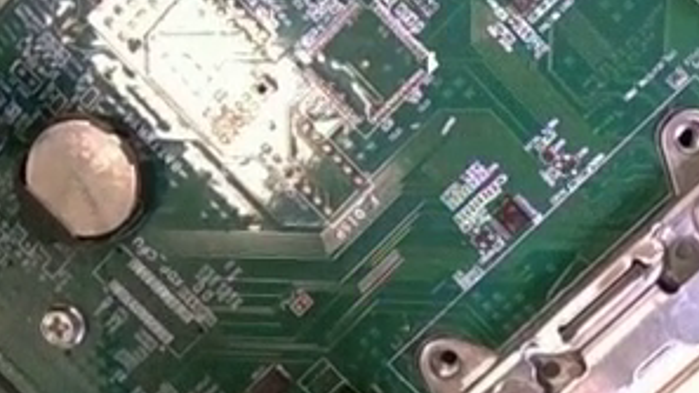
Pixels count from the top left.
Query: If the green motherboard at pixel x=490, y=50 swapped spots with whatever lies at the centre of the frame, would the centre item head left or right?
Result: right
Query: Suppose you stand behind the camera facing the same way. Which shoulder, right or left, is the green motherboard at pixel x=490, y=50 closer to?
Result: right
